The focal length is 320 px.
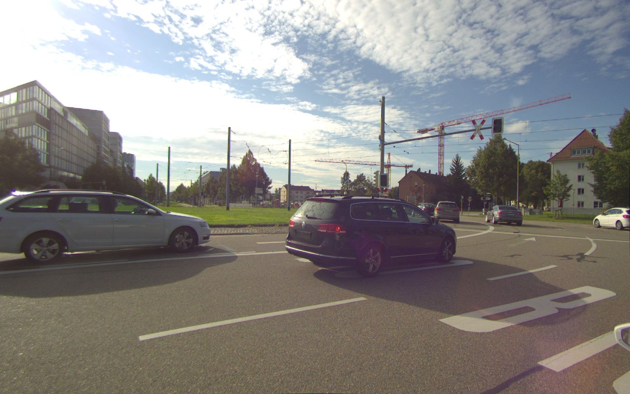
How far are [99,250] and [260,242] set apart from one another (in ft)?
15.1

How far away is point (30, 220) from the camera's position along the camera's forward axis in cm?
640

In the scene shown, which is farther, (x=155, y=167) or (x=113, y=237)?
(x=155, y=167)

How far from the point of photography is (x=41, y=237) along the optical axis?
21.3 ft

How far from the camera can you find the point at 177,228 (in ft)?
26.8

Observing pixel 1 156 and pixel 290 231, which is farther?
pixel 1 156

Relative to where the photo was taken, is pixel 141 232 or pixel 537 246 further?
pixel 537 246

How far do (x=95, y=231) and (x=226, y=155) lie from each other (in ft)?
92.9

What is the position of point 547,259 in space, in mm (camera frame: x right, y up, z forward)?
(5828, -1468, 8175)

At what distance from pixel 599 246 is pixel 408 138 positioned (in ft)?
43.8

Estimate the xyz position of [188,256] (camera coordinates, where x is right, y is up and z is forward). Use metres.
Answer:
(-2.99, -1.26, 7.47)

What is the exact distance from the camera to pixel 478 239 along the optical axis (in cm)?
1216

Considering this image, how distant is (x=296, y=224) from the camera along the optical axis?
5339 millimetres

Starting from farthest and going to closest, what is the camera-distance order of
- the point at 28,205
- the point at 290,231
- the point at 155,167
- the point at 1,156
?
the point at 155,167
the point at 1,156
the point at 28,205
the point at 290,231

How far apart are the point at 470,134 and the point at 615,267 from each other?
590 inches

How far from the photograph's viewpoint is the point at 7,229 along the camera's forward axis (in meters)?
6.16

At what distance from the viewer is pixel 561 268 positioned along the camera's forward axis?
732 centimetres

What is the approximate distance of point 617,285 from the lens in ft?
19.3

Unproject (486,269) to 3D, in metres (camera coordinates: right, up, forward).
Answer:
(3.65, -1.44, 6.97)

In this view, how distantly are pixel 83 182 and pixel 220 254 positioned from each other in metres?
87.8

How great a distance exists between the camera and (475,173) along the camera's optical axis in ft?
157

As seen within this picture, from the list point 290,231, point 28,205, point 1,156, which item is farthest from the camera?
point 1,156

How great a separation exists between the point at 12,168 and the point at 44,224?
6096cm
